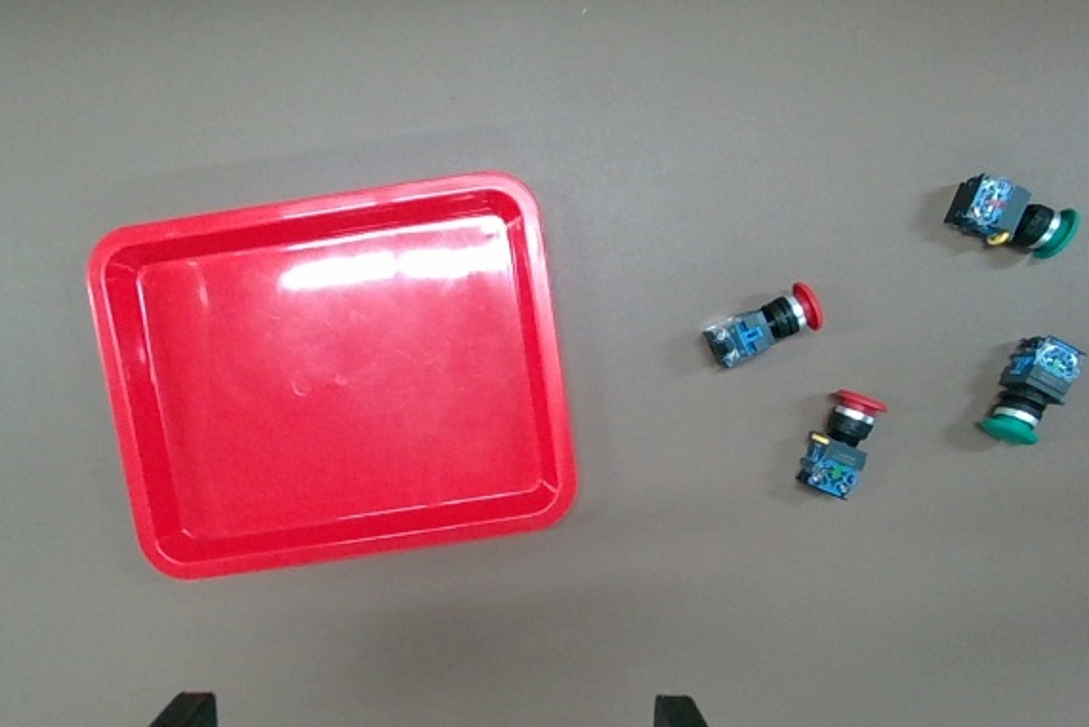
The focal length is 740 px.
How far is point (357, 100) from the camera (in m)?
0.546
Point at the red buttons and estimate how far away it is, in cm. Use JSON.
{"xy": [761, 327], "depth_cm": 54.1}
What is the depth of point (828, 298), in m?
0.565
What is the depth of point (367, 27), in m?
0.540
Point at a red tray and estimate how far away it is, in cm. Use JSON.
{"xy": [336, 376], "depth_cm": 56.8}
